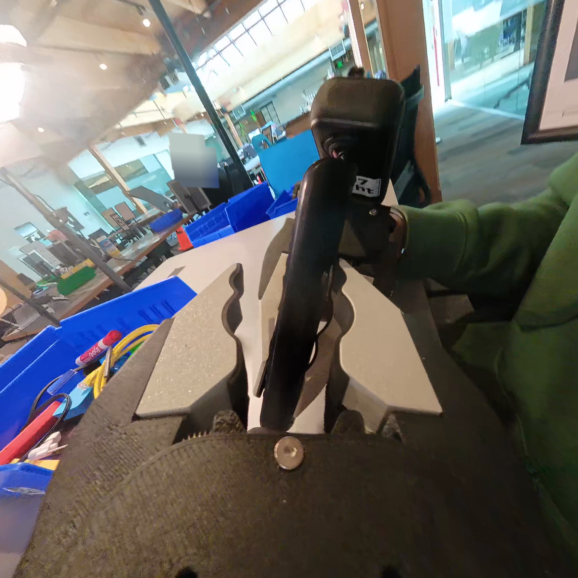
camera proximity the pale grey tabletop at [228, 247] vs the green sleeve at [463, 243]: The green sleeve
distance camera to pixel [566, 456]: 13.9 cm
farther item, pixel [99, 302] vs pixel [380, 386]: Pixel [99, 302]
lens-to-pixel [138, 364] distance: 7.4 cm
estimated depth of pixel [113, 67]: 460.7 cm
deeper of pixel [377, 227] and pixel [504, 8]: Pixel [504, 8]
